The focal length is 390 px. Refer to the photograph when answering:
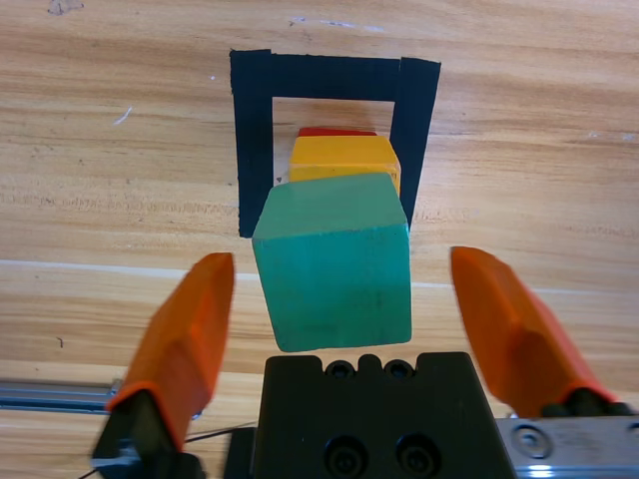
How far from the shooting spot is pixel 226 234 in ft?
0.785

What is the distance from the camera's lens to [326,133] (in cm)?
20.5

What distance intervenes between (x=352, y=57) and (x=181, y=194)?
120mm

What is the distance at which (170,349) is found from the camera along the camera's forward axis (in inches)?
3.59

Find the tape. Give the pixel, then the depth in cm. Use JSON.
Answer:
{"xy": [256, 149], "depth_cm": 21.3}

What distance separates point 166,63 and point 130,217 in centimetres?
9.3

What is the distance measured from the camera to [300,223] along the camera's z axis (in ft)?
0.340

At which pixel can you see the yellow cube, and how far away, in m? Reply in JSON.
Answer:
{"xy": [342, 160], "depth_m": 0.139}

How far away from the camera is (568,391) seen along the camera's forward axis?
0.273 feet

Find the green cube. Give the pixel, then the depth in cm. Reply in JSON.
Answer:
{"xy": [333, 261], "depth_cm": 10.1}

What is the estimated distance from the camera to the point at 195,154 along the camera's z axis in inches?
8.48

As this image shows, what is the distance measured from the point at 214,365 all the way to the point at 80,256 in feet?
0.617

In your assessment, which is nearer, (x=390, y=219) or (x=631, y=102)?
(x=390, y=219)

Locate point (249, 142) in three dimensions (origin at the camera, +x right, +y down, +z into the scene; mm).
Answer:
(-37, -54, 212)

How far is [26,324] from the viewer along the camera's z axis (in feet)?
0.917

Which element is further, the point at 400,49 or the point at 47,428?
the point at 47,428

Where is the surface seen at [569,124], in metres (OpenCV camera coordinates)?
(0.131, -0.062, 0.203)

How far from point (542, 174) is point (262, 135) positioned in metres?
0.156

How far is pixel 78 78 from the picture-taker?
0.647ft

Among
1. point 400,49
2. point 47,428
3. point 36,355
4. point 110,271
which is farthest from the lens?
point 47,428
